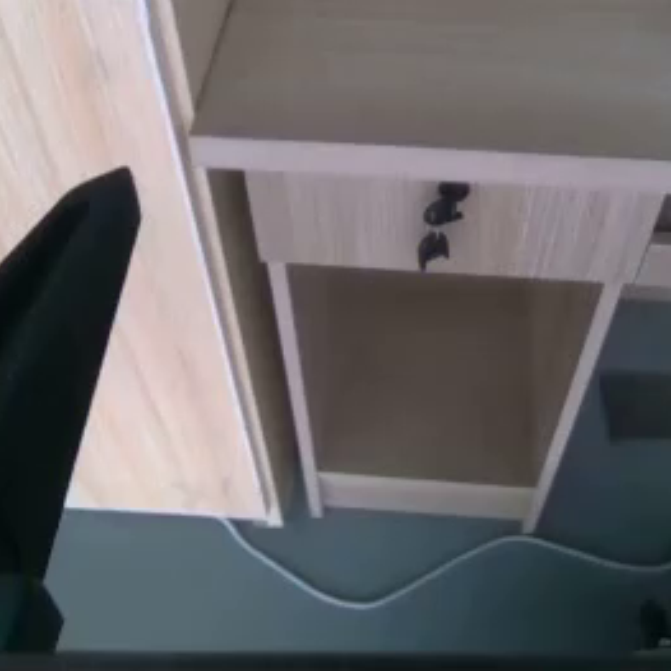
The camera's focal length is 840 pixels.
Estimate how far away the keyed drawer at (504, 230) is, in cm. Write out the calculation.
Real span ≈ 28.1 cm
Endpoints: (253, 215), (648, 239)
Apparent span = √((648 - 253)² + (239 - 215)²) = 396 px
Depth = focal length · real span / apparent span = 840 · 28.1 / 396 = 59.6 cm
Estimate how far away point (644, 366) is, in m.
1.15
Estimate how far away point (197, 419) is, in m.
0.78
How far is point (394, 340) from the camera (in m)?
1.05
